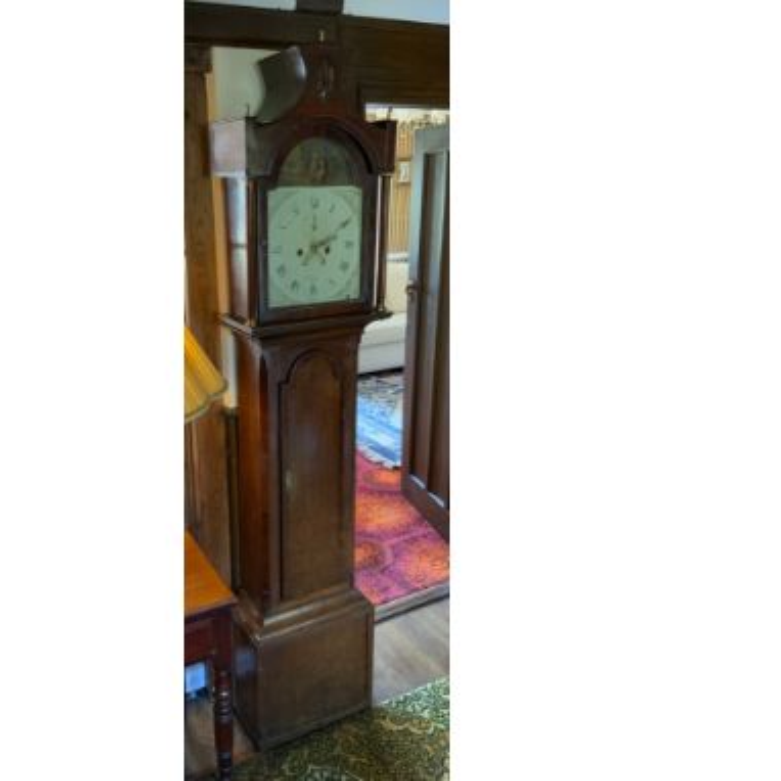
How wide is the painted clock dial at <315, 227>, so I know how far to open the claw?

approximately 0.26 metres

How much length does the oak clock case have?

approximately 1.97 metres

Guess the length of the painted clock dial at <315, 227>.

approximately 0.46 metres

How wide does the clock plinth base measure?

approximately 0.47 metres

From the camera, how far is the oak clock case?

approximately 3.33 metres

